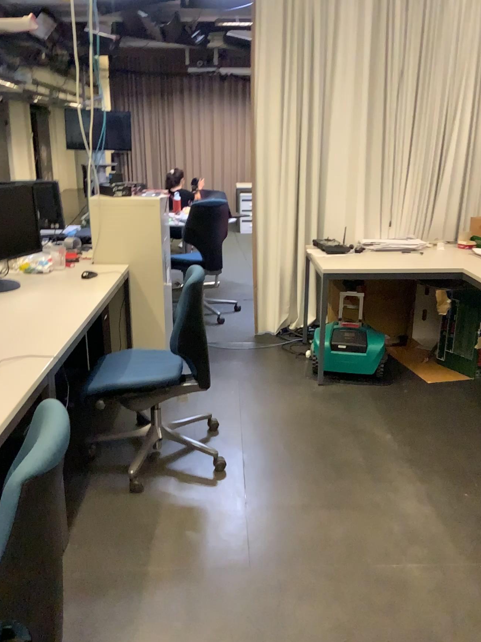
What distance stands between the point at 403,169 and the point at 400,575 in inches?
117

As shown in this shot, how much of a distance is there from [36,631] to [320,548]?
1177mm

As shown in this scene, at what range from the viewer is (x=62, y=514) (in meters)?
2.16

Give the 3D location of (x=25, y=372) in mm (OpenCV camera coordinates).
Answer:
(-684, 165, 1888)

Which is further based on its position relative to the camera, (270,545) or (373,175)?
(373,175)

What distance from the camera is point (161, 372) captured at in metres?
2.64

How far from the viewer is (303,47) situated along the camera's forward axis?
3952 mm

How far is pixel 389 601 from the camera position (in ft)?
6.38

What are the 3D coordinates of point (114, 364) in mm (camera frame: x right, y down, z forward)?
(-584, 202, 2751)

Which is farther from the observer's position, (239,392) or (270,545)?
(239,392)

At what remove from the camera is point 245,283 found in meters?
4.81

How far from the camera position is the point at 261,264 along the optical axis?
4.36 metres

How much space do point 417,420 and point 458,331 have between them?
34.7 inches

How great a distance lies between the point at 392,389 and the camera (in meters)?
3.59

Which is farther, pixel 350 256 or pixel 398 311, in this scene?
pixel 398 311

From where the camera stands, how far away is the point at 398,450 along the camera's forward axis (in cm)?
288

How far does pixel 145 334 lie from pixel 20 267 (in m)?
0.91

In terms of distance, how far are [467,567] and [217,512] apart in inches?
37.5

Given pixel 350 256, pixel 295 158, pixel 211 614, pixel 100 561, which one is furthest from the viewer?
pixel 295 158

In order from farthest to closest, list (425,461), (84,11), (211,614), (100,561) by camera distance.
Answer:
(84,11) → (425,461) → (100,561) → (211,614)

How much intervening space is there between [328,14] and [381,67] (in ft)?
1.62

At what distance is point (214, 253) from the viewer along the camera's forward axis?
4.71 m

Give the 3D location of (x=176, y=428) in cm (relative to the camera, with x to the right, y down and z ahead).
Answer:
(-33, 55, 302)
